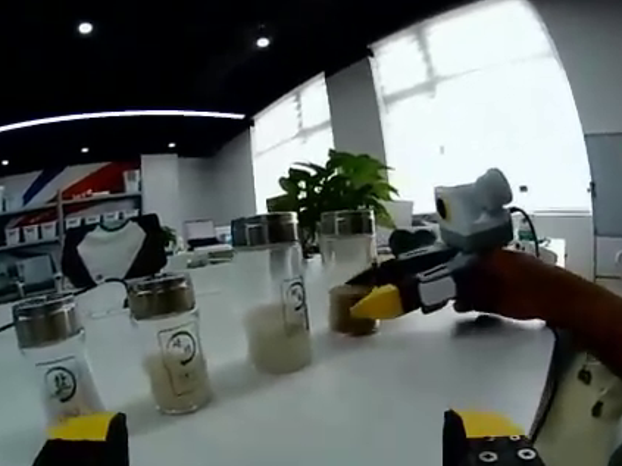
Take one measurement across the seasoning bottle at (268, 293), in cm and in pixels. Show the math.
Actual span: about 4.7 cm
Opposite edges: (244, 298), (305, 288)
Span in the image = sqrt((305 - 244)^2 + (298 - 288)^2) = 62 px
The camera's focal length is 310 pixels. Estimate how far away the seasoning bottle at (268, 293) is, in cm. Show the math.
Depth = focal length * actual span / span in the image = 310 * 4.7 / 62 = 23.5 cm
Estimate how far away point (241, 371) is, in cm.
24.8
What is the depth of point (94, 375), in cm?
24.1
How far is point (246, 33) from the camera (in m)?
2.39
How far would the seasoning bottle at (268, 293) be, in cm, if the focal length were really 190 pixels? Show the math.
Depth = focal length * actual span / span in the image = 190 * 4.7 / 62 = 14.4 cm
